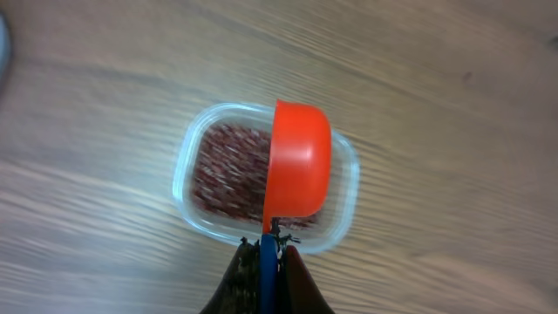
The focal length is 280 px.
breadth of the scoop at [301, 132]:
29 millimeters.
the scoop at [301, 132] longest dimension:
55 millimeters.
direct distance the scoop at [301, 132]–the bowl at [221, 228]:
136 millimeters.
